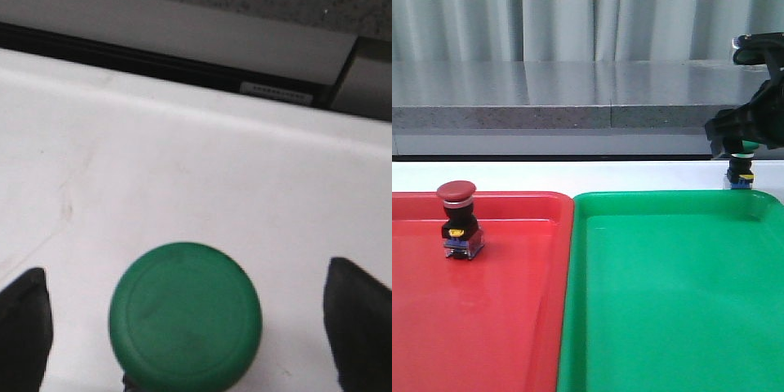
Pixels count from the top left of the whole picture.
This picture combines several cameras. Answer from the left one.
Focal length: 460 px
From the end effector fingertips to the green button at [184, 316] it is 5 mm.
